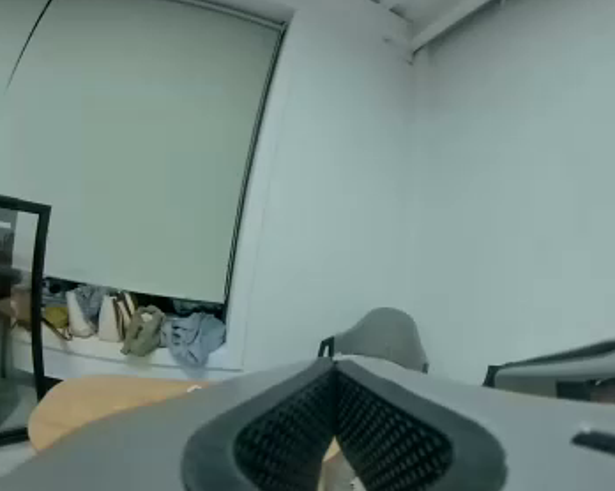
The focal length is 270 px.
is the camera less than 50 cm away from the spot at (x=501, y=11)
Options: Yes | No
No
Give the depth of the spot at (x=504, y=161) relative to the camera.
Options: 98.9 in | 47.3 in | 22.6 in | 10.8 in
47.3 in
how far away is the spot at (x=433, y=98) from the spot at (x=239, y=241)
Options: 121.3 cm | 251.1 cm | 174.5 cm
174.5 cm
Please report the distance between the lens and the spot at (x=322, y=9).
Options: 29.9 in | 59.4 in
59.4 in
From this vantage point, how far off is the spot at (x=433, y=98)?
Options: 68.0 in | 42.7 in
68.0 in
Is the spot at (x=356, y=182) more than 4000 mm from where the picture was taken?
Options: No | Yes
No
